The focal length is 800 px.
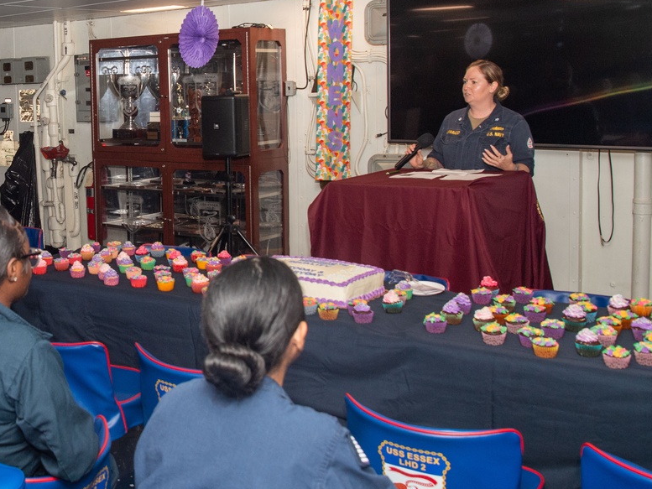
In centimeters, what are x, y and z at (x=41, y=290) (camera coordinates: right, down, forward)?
(-122, 20, 346)

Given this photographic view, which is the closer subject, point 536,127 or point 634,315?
point 634,315

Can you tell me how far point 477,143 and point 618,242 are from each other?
1317 mm

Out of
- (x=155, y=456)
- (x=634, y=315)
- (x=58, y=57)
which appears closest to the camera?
(x=155, y=456)

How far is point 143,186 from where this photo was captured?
707cm

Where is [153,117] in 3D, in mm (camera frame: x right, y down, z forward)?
(-1502, -1101, 6976)

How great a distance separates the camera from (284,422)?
127 cm

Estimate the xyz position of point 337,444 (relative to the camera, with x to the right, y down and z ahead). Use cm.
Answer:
(2, 31, 125)

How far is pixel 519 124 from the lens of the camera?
4.58 meters

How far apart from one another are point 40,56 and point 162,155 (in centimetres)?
242

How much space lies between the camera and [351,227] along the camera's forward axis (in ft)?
14.5

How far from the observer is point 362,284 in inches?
116

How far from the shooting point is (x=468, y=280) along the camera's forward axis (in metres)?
4.00

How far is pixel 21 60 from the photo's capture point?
27.3 ft

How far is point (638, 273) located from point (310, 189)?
8.66ft

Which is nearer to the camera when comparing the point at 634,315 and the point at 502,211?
the point at 634,315

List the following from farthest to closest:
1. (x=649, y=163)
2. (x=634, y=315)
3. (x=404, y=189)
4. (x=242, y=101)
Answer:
(x=242, y=101) → (x=649, y=163) → (x=404, y=189) → (x=634, y=315)

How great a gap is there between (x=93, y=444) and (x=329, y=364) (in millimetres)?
911

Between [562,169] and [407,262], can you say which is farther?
[562,169]

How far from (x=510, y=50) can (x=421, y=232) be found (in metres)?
1.77

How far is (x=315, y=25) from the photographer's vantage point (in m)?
6.33

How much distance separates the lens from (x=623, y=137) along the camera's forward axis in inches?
193

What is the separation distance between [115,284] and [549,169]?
3222 mm
